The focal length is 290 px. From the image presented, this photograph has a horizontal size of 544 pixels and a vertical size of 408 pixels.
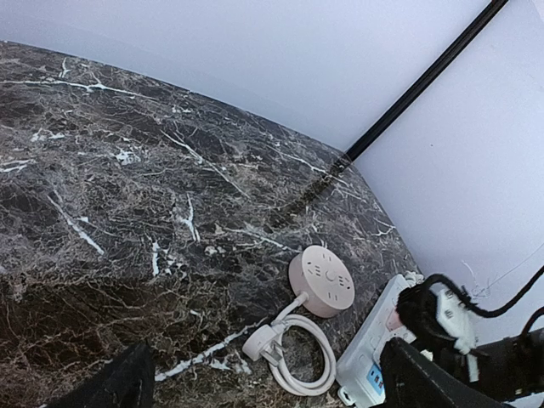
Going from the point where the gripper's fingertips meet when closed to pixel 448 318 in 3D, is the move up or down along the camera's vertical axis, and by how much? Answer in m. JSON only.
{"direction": "down", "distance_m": 0.028}

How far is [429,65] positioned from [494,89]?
8.83 inches

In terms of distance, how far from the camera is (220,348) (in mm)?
253

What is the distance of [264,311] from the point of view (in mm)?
315

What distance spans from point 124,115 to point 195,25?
242 millimetres

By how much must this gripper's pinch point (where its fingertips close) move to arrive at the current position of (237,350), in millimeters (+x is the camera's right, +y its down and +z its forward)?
(-29, 89, 170)

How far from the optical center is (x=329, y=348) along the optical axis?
12.24 inches

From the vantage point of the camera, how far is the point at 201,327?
0.26 m

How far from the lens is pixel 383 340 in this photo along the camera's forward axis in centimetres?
35.6

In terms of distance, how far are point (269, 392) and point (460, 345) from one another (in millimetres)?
182

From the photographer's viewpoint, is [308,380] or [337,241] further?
[337,241]

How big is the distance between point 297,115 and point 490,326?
793 millimetres

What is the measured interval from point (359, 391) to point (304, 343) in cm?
9.0

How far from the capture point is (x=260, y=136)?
60.2 cm

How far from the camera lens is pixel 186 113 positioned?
487 mm

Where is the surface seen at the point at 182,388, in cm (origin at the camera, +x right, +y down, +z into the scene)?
(-6.9, 15.4, 20.5)

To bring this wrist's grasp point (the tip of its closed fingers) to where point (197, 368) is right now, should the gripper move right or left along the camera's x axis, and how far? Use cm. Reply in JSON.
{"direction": "left", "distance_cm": 6.2}

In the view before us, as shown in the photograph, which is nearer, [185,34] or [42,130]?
[42,130]

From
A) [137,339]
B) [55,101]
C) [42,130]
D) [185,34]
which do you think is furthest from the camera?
[185,34]

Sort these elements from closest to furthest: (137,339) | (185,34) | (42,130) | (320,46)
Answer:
(137,339) → (42,130) → (185,34) → (320,46)

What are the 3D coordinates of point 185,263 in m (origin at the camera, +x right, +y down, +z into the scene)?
(-0.083, 0.061, 0.294)

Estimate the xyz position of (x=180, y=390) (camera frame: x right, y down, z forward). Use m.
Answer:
(-0.070, 0.155, 0.203)

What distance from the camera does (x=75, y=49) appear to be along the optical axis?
41.1 centimetres

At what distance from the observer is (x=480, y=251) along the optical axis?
627 mm

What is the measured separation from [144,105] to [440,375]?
484 millimetres

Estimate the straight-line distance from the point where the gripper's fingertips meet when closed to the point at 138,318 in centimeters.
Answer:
17.9

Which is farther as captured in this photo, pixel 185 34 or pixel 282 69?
pixel 282 69
